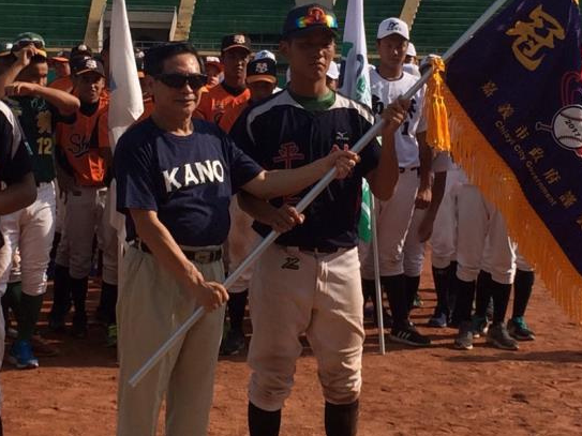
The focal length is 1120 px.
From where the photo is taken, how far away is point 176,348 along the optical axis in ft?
16.4

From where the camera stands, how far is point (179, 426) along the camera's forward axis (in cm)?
517

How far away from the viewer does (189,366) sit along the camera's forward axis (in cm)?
512

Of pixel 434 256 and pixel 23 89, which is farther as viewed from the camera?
pixel 434 256

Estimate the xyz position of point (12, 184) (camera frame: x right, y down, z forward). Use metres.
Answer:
(-1.25, -0.15, 5.02)

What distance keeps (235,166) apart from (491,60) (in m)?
1.62

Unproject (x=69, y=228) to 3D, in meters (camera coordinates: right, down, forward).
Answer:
(-1.85, 0.09, 9.37)

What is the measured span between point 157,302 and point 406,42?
189 inches

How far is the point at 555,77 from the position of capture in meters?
5.87

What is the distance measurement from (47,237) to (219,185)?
3.63 metres

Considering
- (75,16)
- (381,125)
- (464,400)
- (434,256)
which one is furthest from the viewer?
(75,16)

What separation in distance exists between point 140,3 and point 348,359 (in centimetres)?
5507

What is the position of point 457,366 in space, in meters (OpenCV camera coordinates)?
(1.24, 1.11, 8.41)

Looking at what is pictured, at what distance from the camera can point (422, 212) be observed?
989 centimetres

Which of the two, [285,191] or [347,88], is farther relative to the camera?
[347,88]

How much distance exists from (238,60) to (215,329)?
4.51 meters

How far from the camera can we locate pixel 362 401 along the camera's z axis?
293 inches

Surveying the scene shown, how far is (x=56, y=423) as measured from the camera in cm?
685

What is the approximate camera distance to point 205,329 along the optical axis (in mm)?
5077

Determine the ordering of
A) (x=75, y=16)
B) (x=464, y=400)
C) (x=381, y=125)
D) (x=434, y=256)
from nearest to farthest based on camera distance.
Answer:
1. (x=381, y=125)
2. (x=464, y=400)
3. (x=434, y=256)
4. (x=75, y=16)

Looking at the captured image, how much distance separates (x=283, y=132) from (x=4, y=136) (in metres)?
1.31

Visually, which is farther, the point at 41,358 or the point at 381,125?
the point at 41,358

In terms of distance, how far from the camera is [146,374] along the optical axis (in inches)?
195
